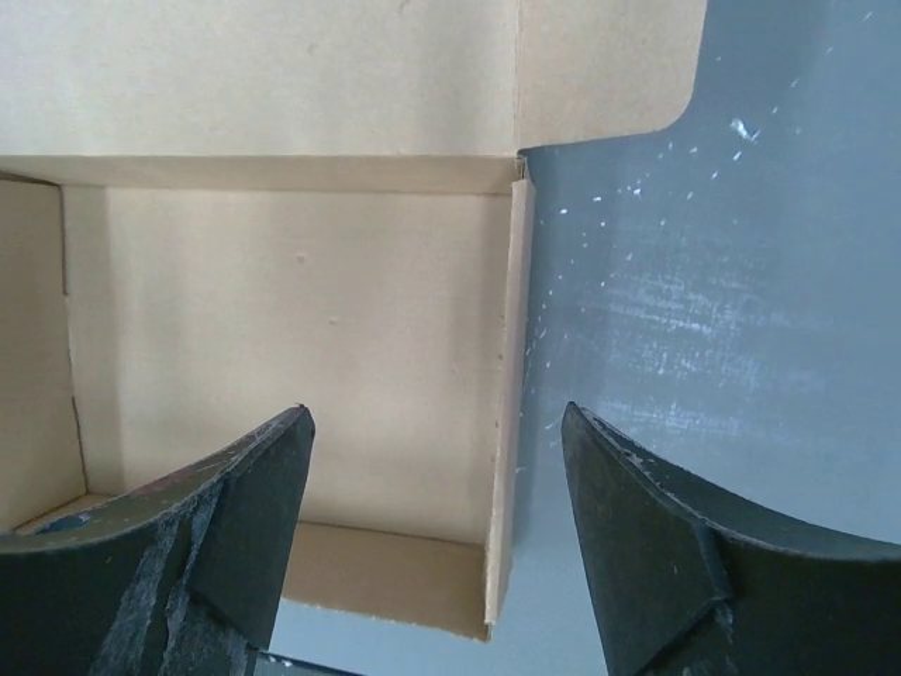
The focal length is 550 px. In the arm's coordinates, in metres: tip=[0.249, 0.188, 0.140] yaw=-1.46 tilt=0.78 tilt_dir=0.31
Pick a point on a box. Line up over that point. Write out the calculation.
Box: pixel (286, 221)
Where the gripper would land: (489, 355)
Offset right in the image ≈ -0.102 m
Offset up in the image ≈ 0.065 m
Image right, in the arm's axes = (cos(yaw), sin(yaw)) = (cos(-1.46), sin(-1.46)) = (0.111, -0.994)
Image up, in the arm's axes = (-sin(yaw), cos(yaw)) = (0.994, 0.111)
Move = offset right × image right + offset up × image up = -0.102 × (0.111, -0.994) + 0.065 × (0.994, 0.111) = (0.053, 0.109) m
Target = tip + move = (0.249, 0.188) + (0.053, 0.109) = (0.302, 0.297) m
Length of the move = √(0.053² + 0.109²) = 0.121 m
Lined up to begin with (within 0.02 m)? 0.121 ≥ 0.02, so no
